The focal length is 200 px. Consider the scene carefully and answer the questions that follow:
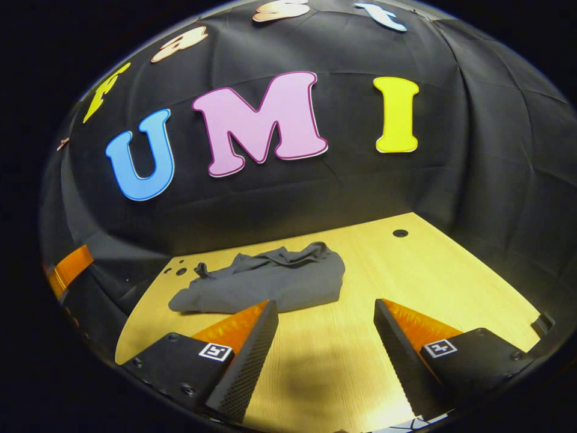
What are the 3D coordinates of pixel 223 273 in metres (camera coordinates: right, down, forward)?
(-0.223, 0.211, 0.593)

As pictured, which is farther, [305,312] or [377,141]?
[377,141]

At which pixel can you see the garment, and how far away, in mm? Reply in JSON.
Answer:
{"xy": [271, 281], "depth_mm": 490}

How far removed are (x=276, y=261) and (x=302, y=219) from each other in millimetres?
203

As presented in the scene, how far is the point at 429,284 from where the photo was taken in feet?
1.085

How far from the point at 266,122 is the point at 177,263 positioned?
0.760 metres

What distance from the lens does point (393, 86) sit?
0.386m

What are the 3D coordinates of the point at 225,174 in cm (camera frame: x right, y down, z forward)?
(-19.7, -14.6, 56.0)

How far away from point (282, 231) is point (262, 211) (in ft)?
0.398

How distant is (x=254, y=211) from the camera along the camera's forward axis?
2.171 feet

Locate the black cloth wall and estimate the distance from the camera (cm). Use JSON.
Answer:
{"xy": [319, 198], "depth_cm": 63.7}

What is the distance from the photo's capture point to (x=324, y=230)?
0.725 meters

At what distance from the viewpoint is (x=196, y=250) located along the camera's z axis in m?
0.791

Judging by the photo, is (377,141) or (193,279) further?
(193,279)

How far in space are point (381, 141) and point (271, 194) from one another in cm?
39.5

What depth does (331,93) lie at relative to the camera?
42.4 cm

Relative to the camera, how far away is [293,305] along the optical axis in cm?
38.9

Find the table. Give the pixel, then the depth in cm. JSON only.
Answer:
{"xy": [415, 282], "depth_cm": 35.5}

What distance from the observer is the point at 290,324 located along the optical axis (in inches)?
13.87

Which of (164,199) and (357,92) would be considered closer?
(357,92)
